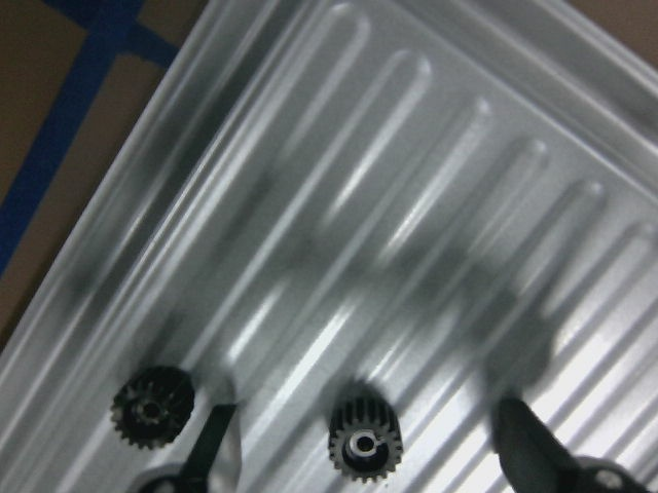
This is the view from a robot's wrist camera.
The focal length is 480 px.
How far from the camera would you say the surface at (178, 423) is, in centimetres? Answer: 13.8 cm
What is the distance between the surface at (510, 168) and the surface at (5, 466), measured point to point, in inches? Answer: 7.3 in
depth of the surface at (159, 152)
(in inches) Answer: 5.4 in
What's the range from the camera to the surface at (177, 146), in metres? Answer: 0.137 m
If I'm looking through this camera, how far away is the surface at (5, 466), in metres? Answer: 0.156 m
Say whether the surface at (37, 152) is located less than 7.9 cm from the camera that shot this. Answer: nope
